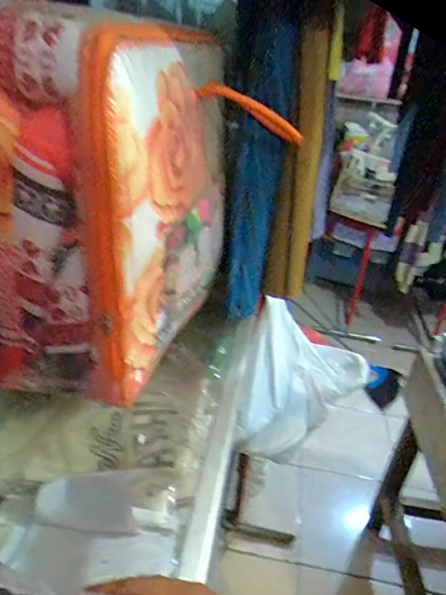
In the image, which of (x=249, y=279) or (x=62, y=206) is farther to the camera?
(x=249, y=279)

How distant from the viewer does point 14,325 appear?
539 millimetres

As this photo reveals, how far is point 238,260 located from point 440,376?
2.664ft

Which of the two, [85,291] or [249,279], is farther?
[249,279]

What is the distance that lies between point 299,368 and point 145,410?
0.531 metres

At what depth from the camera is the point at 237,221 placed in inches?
29.38

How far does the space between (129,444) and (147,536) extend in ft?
0.443

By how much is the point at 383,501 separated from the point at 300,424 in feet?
2.419

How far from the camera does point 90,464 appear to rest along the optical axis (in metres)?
0.685

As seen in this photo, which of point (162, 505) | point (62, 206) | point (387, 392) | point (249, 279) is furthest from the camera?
point (387, 392)

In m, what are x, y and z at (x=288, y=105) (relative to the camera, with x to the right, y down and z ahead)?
(0.106, -0.310, 0.717)

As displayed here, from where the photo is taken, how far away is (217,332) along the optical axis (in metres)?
0.845

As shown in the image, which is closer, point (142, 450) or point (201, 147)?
point (201, 147)

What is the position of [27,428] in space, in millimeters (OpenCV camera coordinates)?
(-300, 201, 679)

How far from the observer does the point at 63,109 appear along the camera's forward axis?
411 millimetres

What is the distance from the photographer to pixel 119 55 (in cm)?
39.5

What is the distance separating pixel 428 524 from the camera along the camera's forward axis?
5.158 feet

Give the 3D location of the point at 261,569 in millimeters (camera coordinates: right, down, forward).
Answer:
(131, 922, 1499)

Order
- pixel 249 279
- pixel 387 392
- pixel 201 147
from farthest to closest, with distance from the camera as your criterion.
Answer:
1. pixel 387 392
2. pixel 249 279
3. pixel 201 147

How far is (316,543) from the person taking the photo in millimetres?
1800

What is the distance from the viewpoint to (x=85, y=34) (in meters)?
0.374

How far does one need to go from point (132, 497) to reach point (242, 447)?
428mm

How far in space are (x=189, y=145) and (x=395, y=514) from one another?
158.8cm
